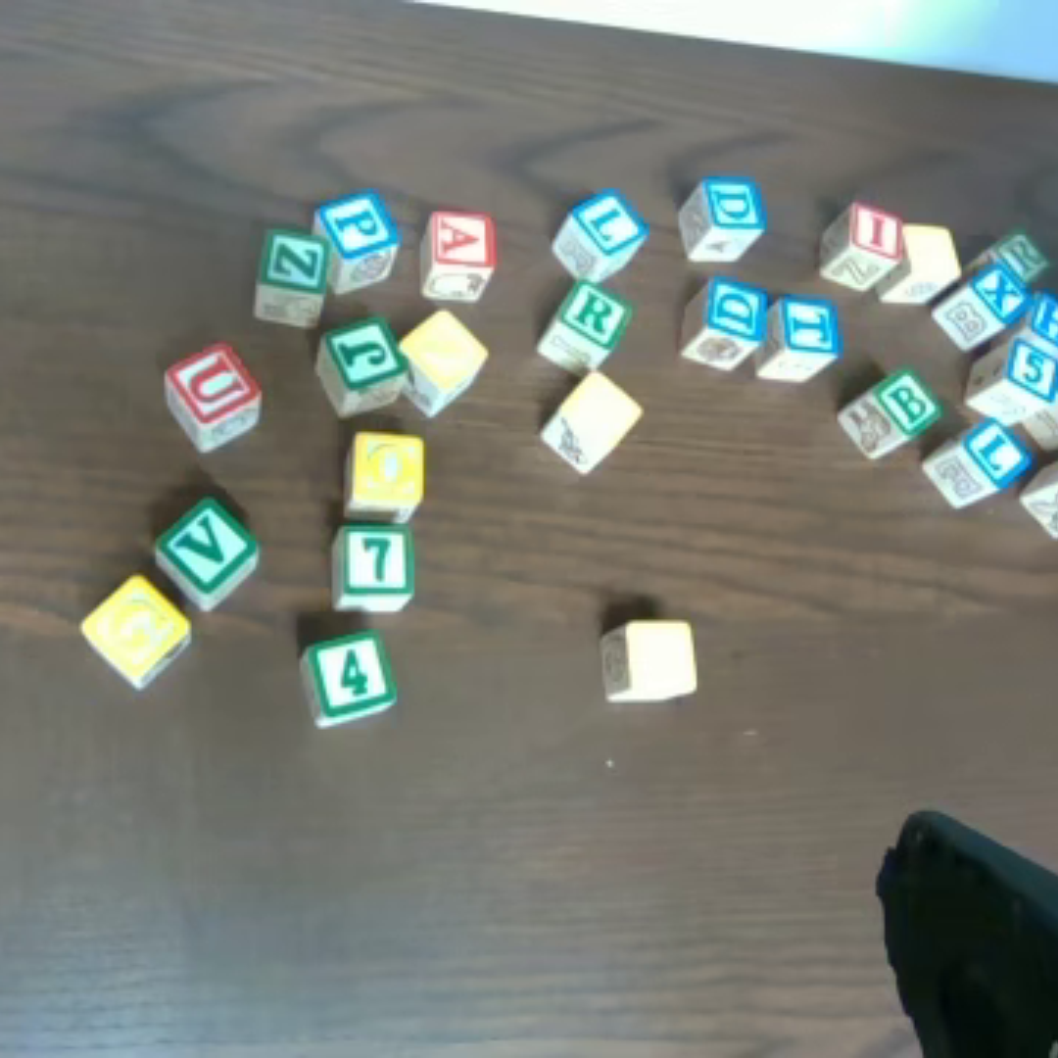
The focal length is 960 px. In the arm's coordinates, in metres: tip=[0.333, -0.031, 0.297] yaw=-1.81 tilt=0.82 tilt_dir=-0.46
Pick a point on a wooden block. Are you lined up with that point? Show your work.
Wooden block: at (136, 630)
Going straight down, the gripper lands at: (243, 863)
Offset right in the picture: about -0.047 m
Offset up in the picture: about 0.083 m
Picture right, in the arm's axes = (cos(yaw), sin(yaw)) = (cos(-1.81), sin(-1.81)) = (-0.237, -0.972)
Picture up, in the arm's axes = (-sin(yaw), cos(yaw)) = (0.972, -0.237)
Move = offset right * picture right + offset up * picture up = -0.047 * (-0.237, -0.972) + 0.083 * (0.972, -0.237) = (0.092, 0.026) m
Target = tip + move = (0.333, -0.031) + (0.092, 0.026) = (0.425, -0.005) m
Length of the move = sqrt(0.092^2 + 0.026^2) = 0.096 m
Lined up (within 0.02 m)? 0.096 >= 0.02, so no
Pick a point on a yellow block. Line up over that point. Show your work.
Yellow block: at (386, 454)
Going straight down, the gripper lands at: (243, 863)
Offset right in the picture: about 0.047 m
Offset up in the picture: about 0.165 m
Picture right, in the arm's axes = (cos(yaw), sin(yaw)) = (cos(-1.81), sin(-1.81)) = (-0.237, -0.972)
Picture up, in the arm's axes = (-sin(yaw), cos(yaw)) = (0.972, -0.237)
Move = offset right * picture right + offset up * picture up = 0.047 * (-0.237, -0.972) + 0.165 * (0.972, -0.237) = (0.149, -0.085) m
Target = tip + move = (0.333, -0.031) + (0.149, -0.085) = (0.482, -0.116) m
Length of the move = sqrt(0.149^2 + (-0.085)^2) = 0.172 m
Already lined up (within 0.02 m)? 0.172 >= 0.02, so no
